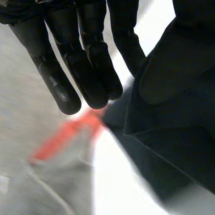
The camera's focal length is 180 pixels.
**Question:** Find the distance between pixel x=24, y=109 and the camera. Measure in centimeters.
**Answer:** 61.1

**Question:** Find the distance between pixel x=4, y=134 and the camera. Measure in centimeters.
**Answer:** 59.2

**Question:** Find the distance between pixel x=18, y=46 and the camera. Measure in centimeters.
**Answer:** 58.3

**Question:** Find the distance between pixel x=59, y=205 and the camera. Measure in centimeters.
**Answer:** 31.8

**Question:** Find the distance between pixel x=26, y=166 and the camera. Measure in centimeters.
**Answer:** 48.6

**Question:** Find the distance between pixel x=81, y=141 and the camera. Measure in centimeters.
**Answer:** 39.8

